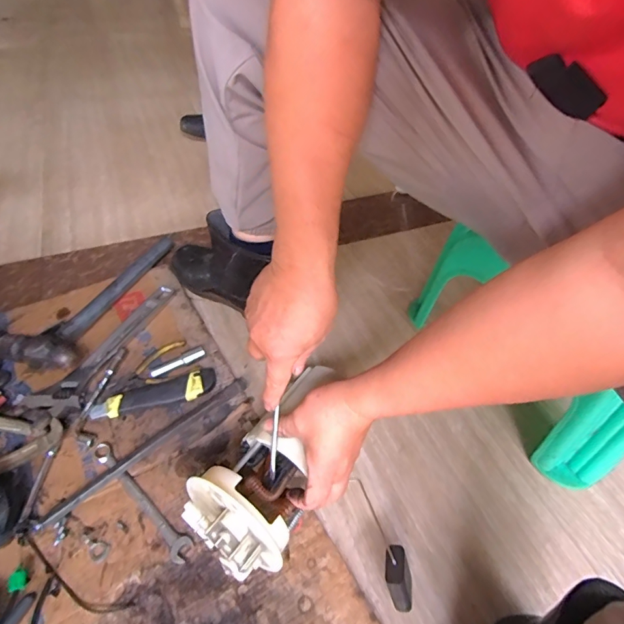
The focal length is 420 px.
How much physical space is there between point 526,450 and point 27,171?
1181 millimetres

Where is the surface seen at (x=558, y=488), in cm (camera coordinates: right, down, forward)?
(30.7, 22.0, 51.9)

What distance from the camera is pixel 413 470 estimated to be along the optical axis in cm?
53.3

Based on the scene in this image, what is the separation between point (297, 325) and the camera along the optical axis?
357 mm

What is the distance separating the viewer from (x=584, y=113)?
277 mm

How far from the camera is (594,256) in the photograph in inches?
8.88

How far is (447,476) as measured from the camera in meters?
0.53

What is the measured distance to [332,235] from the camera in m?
0.35

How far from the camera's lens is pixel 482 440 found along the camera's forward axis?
56.5 cm

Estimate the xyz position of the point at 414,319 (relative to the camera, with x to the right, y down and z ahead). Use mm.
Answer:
(171, 13, 699)

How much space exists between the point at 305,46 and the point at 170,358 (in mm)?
458

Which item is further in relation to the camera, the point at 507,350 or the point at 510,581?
the point at 510,581

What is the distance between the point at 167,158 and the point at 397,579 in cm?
106.4

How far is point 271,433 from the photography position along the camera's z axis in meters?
0.43

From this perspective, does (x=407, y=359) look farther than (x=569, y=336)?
Yes

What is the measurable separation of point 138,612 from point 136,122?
1.25m

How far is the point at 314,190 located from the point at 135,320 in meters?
0.44

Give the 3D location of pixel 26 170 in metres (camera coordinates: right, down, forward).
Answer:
(-0.683, -0.338, 0.996)

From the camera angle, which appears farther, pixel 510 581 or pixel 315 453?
pixel 510 581

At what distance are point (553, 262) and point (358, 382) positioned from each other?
18.7cm

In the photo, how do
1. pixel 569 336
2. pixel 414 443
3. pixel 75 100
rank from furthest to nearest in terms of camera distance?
1. pixel 75 100
2. pixel 414 443
3. pixel 569 336

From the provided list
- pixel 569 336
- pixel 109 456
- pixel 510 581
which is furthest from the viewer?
pixel 109 456

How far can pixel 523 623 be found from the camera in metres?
0.37
